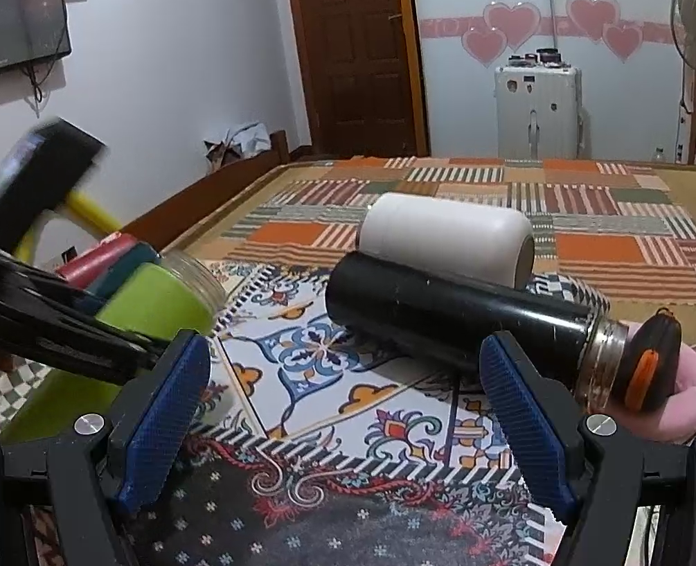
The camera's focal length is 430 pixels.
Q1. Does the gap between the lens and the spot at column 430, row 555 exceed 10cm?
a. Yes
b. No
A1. a. Yes

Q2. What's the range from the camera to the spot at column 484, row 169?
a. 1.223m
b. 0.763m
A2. a. 1.223m

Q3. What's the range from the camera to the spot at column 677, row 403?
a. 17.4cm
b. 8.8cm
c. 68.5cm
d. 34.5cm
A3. d. 34.5cm

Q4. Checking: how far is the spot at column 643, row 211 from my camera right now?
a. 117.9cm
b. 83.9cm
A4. b. 83.9cm

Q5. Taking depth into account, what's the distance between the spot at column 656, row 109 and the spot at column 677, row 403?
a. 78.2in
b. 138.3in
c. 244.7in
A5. a. 78.2in

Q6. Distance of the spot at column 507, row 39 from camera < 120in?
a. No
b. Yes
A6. b. Yes

